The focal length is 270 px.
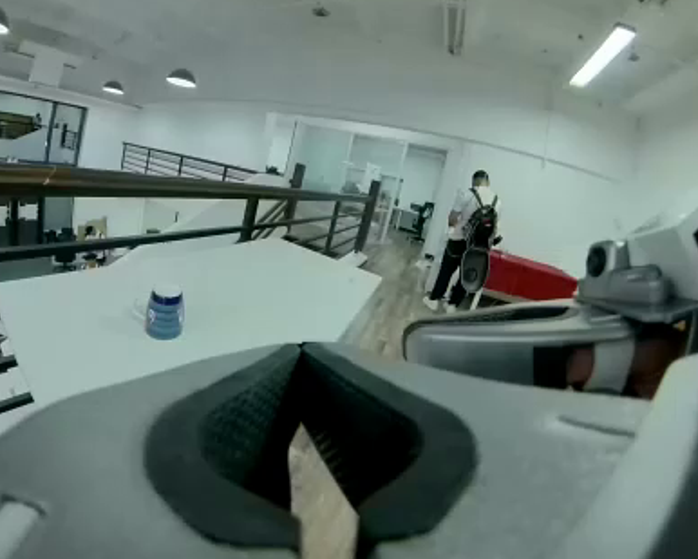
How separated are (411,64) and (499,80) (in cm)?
136.5

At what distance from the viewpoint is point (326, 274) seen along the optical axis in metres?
1.150

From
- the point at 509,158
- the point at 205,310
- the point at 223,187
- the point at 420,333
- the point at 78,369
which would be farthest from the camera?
the point at 509,158

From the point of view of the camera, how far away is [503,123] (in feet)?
11.063

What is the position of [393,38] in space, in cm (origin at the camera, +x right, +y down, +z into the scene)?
(85.1, -363.9, 322.5)

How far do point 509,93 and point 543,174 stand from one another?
127.8cm

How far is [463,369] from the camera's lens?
0.422 ft

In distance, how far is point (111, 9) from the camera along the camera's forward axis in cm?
186.5

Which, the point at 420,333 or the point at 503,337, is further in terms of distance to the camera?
the point at 420,333

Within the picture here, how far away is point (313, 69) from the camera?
11.832 feet

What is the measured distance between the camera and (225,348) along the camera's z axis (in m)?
0.530

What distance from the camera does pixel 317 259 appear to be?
51.19 inches

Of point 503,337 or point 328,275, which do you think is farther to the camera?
point 328,275

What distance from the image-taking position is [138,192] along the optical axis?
686 millimetres

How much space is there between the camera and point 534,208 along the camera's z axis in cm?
357.6

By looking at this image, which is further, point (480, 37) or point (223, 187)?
point (480, 37)

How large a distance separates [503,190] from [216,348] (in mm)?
4270

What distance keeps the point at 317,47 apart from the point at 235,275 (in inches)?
178.37

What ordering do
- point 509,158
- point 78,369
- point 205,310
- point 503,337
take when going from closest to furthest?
1. point 503,337
2. point 78,369
3. point 205,310
4. point 509,158

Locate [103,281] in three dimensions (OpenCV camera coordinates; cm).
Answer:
(-60.5, 3.8, 53.1)

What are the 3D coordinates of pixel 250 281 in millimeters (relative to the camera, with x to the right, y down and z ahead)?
(-317, 14, 857)

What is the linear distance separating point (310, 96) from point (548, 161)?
385.2cm

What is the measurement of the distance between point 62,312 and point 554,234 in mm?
4783
